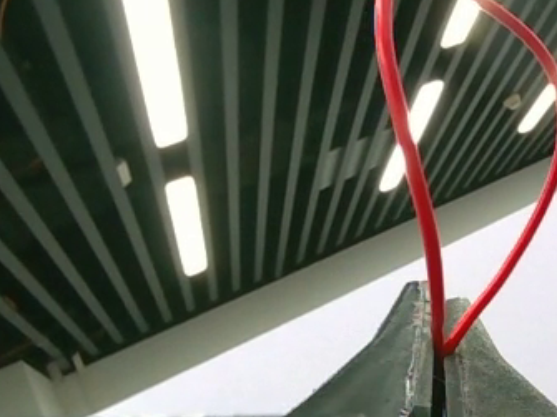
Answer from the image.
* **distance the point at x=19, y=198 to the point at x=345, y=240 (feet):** 7
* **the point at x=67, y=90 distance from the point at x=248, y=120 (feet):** 2
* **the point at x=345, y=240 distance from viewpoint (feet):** 14
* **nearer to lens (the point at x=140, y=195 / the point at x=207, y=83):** point at x=207, y=83
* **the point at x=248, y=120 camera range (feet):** 9
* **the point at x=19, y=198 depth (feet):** 8
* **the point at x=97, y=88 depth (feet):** 7
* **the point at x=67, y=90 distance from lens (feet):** 7
